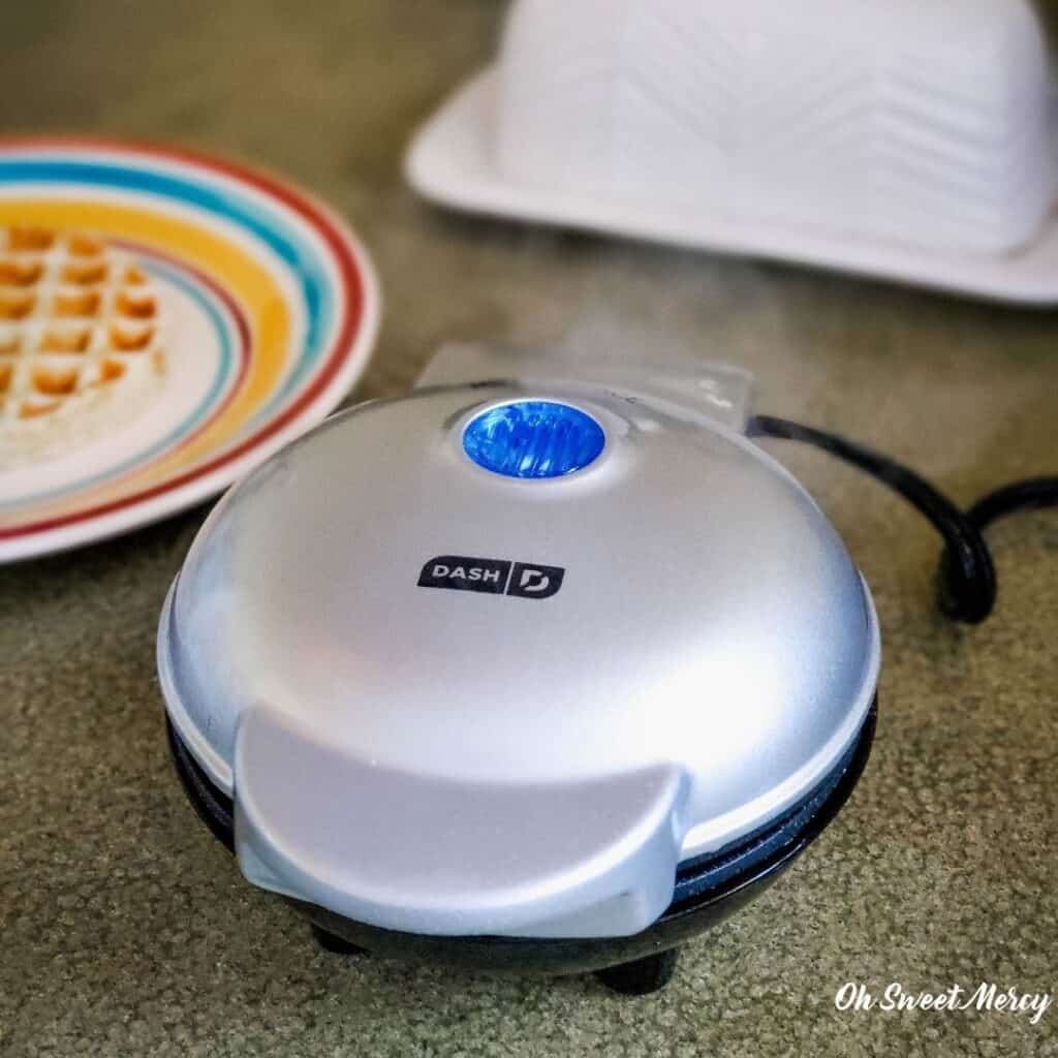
<question>Checking: how far is the black base of waffle maker at [586, 955] from the mini waffle maker at [523, 672]?
A) 8.5 centimetres B) 5.2 centimetres</question>
<answer>B</answer>
<question>Could you tell me how long the rubber foot at [641, 973] is in the real world?</question>
<answer>1.5 centimetres</answer>
<question>What's the minimum gripper opening that fits around the mini waffle maker at [523, 672]?
A) 12.6 centimetres B) 18.3 centimetres</question>
<answer>A</answer>
